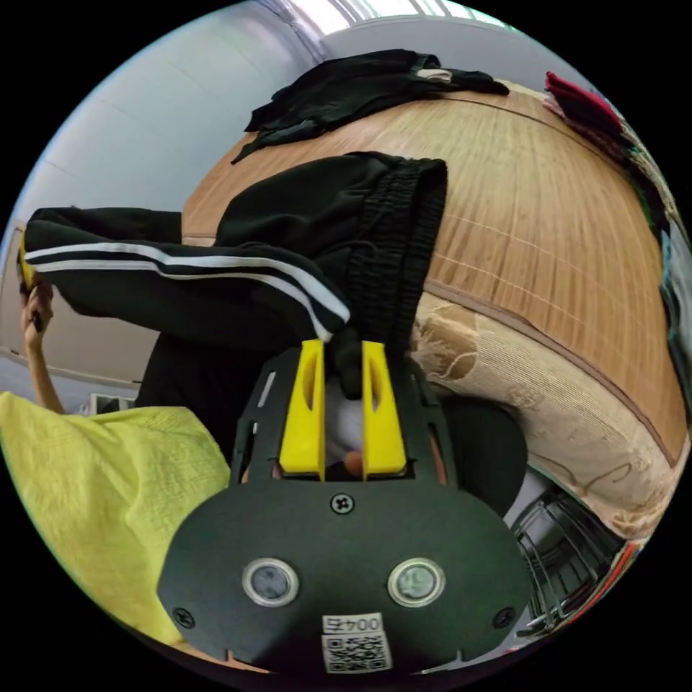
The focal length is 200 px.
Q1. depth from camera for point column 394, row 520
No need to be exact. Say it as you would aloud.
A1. Four centimetres

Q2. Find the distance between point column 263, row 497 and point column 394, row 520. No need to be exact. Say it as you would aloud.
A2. Four centimetres

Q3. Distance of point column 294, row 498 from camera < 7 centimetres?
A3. Yep

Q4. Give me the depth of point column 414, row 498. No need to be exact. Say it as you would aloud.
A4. Four centimetres

